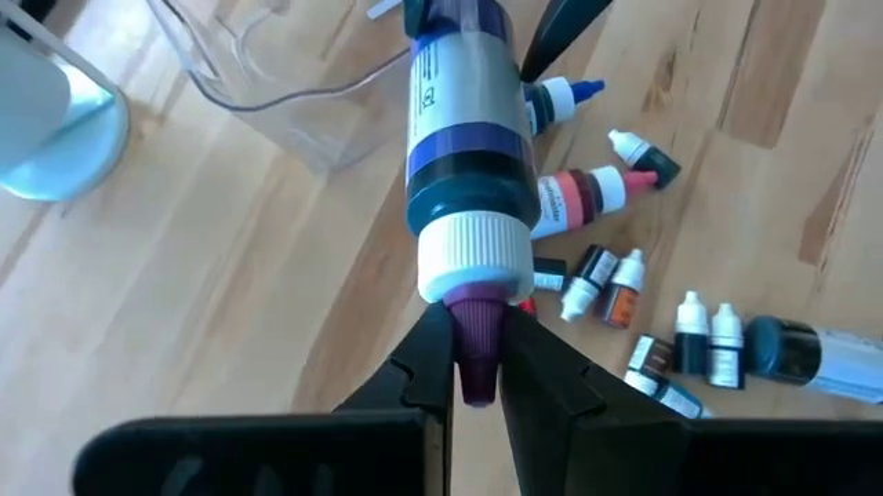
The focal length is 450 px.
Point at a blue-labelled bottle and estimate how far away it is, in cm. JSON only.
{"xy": [471, 183], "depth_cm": 10.4}
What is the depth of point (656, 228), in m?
0.286
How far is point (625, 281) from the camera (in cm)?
26.3
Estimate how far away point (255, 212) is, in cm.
30.9
